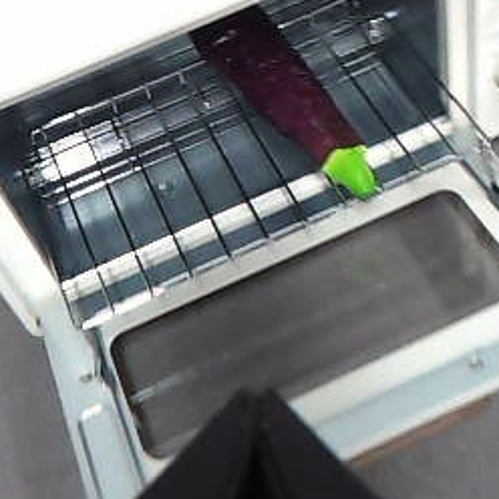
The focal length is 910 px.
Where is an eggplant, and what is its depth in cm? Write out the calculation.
Position in the image: (242, 45)
Opposite edges: (272, 124), (317, 78)
Apparent size = sqrt((317 - 272)^2 + (124 - 78)^2) = 64 px
True size ≈ 3.6 cm
Depth = focal length * true size / apparent size = 910 * 3.6 / 64 = 51.2 cm
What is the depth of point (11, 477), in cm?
52.8
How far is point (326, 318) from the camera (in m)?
0.550
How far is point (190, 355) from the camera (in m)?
0.554
